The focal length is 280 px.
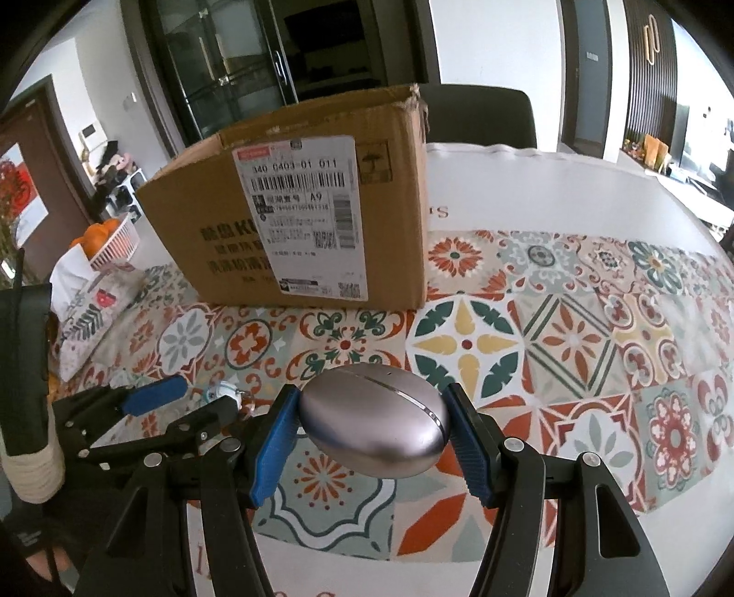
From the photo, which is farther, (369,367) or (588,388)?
(588,388)

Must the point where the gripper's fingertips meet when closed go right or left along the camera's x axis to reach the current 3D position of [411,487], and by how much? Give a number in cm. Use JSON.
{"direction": "right", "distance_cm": 2.3}

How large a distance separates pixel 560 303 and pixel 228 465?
251 millimetres

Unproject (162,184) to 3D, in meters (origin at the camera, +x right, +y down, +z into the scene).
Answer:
(-0.154, -0.097, 0.150)

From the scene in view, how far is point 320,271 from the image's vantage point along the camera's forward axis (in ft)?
0.659

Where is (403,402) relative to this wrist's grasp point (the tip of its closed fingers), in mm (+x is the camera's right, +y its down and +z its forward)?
(10, -7, -35)

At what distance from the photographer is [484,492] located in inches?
2.47

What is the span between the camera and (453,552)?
0.373 ft

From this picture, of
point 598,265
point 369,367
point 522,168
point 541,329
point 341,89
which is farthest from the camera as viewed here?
point 341,89

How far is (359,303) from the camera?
0.225 m

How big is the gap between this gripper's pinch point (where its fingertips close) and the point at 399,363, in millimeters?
72

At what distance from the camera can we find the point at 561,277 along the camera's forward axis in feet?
0.722

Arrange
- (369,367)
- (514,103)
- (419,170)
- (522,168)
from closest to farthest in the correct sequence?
(369,367)
(419,170)
(522,168)
(514,103)

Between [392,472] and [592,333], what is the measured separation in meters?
0.201

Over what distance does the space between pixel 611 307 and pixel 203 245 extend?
36.0cm

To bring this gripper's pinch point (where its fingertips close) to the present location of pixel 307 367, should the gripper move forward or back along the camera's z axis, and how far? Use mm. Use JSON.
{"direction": "forward", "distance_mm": 79}

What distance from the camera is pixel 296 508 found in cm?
14.4

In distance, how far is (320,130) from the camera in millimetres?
118

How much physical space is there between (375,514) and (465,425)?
99mm

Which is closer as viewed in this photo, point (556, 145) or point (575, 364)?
point (575, 364)

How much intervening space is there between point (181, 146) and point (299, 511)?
193.5 centimetres

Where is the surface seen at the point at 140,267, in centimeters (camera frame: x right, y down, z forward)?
(-43.1, -9.0, 39.3)

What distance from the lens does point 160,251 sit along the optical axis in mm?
404

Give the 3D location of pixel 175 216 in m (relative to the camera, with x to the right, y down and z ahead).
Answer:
(-0.154, -0.079, 0.175)

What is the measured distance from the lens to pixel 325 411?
0.320ft

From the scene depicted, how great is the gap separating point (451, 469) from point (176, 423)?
15.9 cm

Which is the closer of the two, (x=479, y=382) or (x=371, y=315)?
(x=479, y=382)
